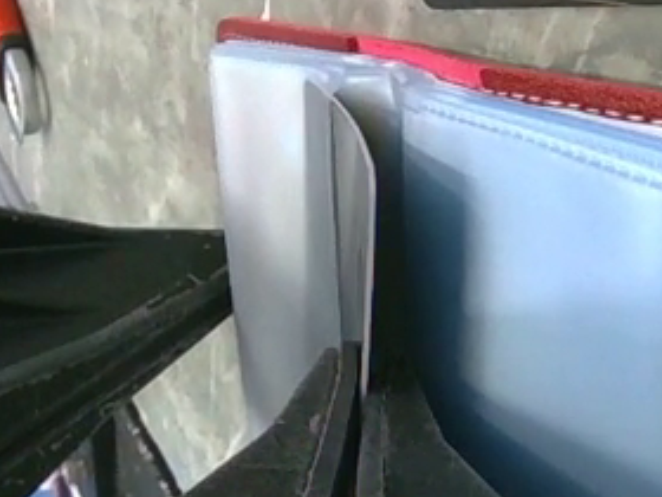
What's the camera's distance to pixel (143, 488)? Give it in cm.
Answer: 37.6 centimetres.
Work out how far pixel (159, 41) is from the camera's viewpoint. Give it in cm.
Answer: 25.7 centimetres.
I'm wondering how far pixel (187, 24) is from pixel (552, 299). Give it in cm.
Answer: 14.9 centimetres.
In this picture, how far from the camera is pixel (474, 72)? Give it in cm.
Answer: 12.1 centimetres.
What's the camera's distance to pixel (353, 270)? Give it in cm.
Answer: 14.6 centimetres.
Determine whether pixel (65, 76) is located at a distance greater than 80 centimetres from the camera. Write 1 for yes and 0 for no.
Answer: 0
